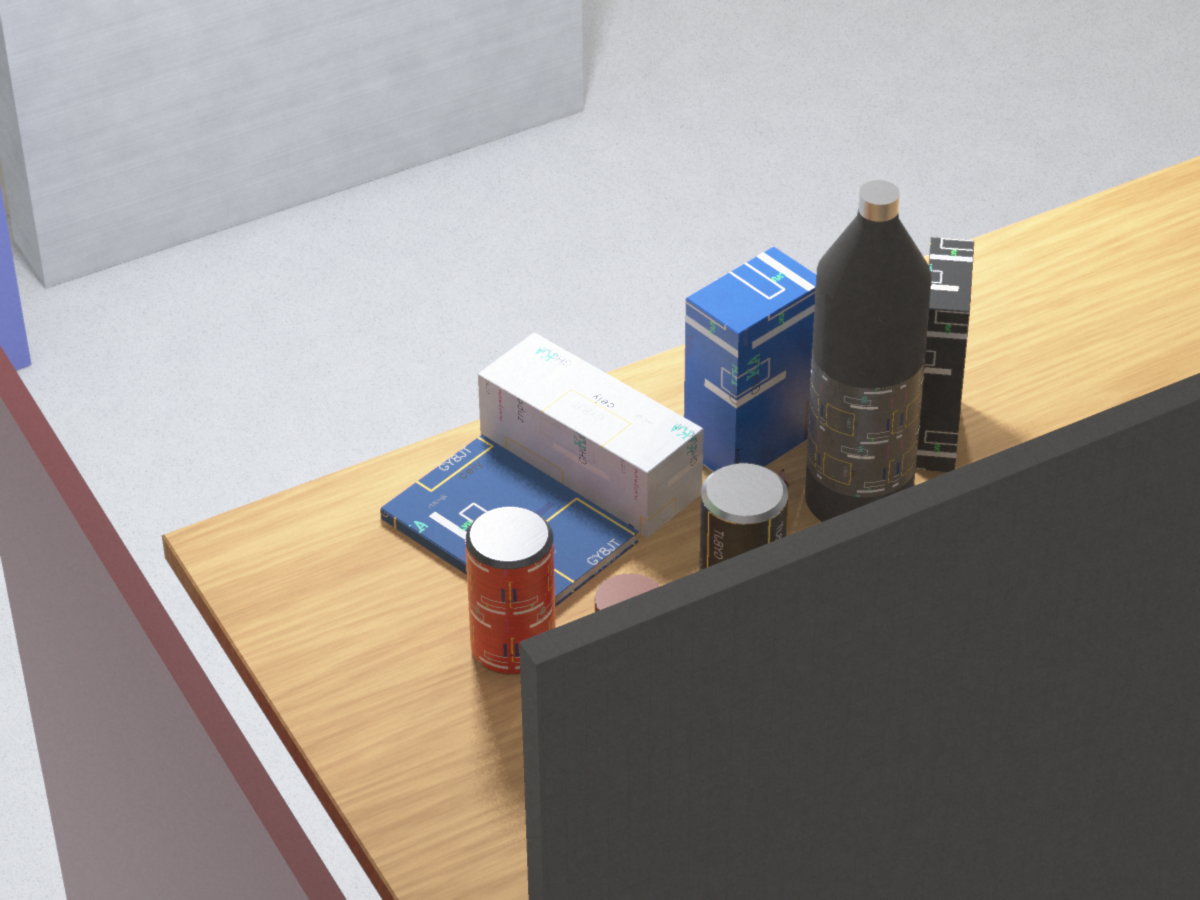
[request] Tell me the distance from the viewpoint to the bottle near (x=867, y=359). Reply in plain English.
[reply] Maybe 2.35 m.
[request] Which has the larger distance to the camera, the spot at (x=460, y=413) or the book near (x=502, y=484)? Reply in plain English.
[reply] the spot at (x=460, y=413)
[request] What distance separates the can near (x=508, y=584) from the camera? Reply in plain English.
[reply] Its depth is about 2.29 m.
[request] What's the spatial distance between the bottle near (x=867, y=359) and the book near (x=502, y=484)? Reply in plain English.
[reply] Looks like 0.34 m.
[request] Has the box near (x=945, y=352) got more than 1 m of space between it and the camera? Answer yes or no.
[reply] Yes.
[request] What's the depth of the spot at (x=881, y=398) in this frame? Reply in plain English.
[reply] Roughly 2.38 m from the viewpoint.
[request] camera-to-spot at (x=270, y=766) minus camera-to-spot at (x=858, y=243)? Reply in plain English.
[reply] Estimated 1.15 m.
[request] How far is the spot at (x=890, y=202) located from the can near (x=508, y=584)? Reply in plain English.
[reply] I'd say 0.40 m.
